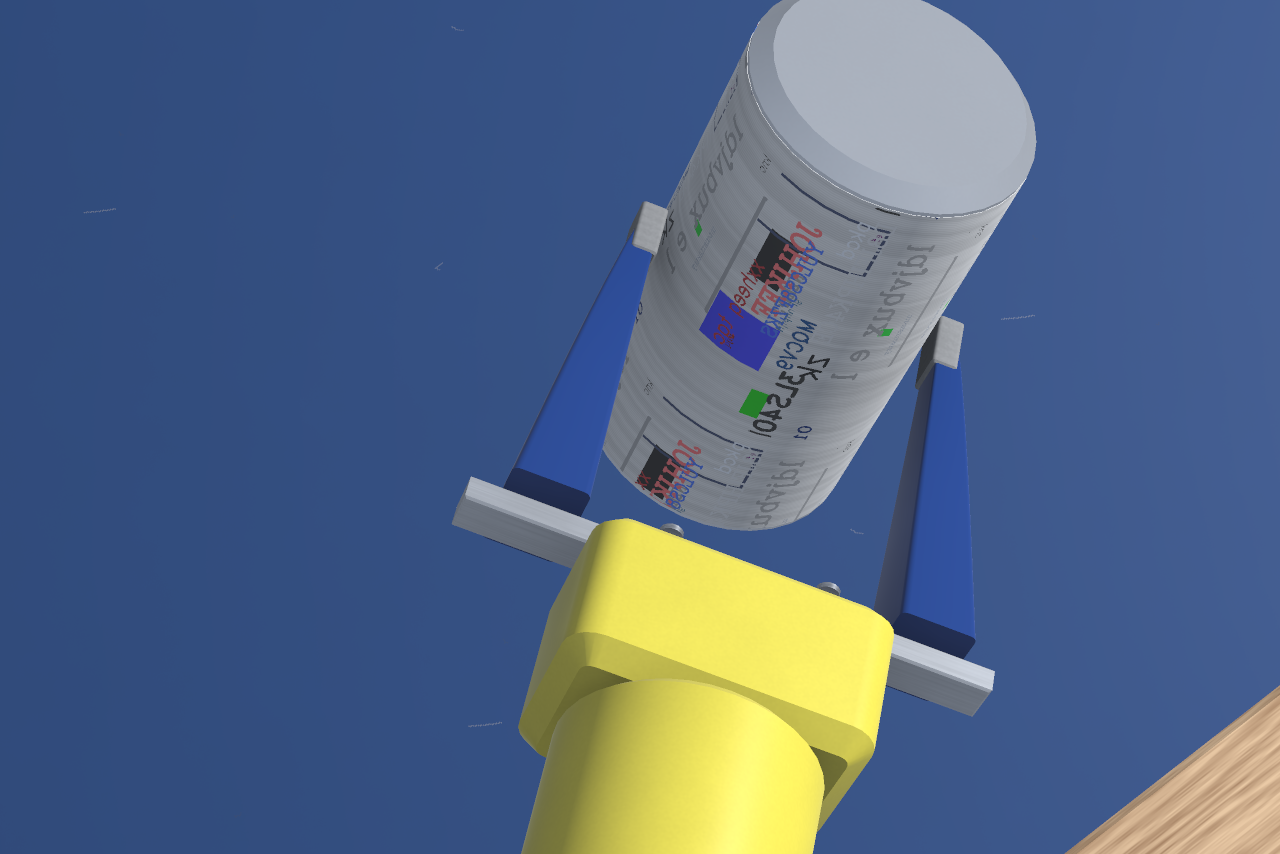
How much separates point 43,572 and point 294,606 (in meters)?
0.136

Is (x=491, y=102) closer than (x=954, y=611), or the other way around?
(x=954, y=611)

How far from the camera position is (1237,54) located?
5.254 ft

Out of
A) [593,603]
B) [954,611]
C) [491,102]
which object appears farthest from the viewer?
[491,102]

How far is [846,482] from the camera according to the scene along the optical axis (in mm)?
1568

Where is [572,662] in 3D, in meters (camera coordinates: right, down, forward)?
(-0.013, 0.045, 0.577)

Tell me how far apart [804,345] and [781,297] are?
14 mm

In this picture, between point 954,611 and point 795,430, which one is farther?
point 795,430

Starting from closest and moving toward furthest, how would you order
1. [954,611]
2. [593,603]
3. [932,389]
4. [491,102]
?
[593,603], [954,611], [932,389], [491,102]

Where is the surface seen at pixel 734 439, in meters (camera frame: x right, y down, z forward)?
(0.021, 0.003, 0.680)

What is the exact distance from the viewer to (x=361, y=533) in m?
1.579

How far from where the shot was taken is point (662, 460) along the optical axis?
693mm

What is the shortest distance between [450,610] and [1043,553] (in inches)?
12.18

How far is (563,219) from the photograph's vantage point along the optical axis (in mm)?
1607

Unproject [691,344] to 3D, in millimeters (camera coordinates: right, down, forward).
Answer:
(11, -18, 668)

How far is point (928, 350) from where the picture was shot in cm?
67.8

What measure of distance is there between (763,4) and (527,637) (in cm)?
36.6

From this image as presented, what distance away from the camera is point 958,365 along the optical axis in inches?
26.50

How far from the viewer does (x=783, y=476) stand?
691mm

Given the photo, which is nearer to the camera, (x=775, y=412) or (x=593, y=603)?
(x=593, y=603)

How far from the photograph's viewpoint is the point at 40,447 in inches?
62.97

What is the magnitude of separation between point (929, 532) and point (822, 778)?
0.075m

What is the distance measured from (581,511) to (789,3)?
4.79 inches
